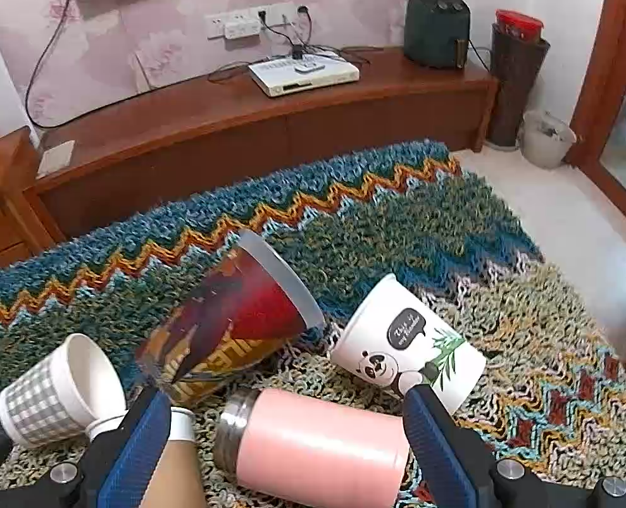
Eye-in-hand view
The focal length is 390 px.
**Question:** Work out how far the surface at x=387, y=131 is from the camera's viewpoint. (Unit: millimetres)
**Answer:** 1336

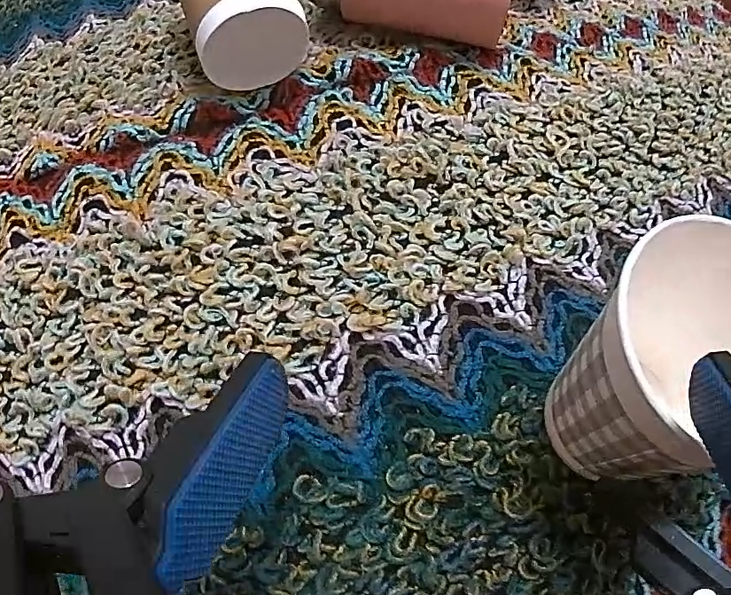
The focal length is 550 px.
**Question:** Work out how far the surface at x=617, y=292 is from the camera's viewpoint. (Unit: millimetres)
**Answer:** 119

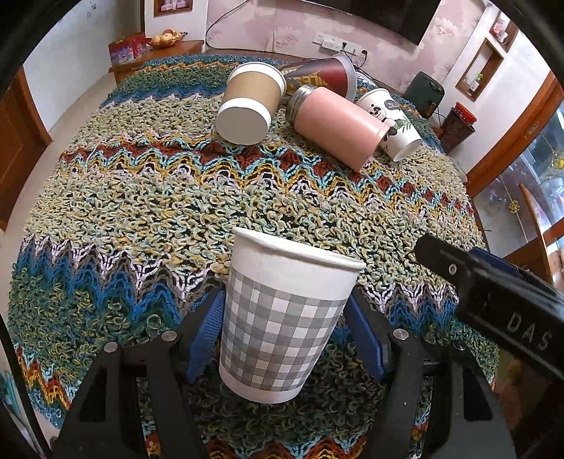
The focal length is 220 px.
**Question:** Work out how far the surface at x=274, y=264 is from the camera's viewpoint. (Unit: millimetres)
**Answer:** 82

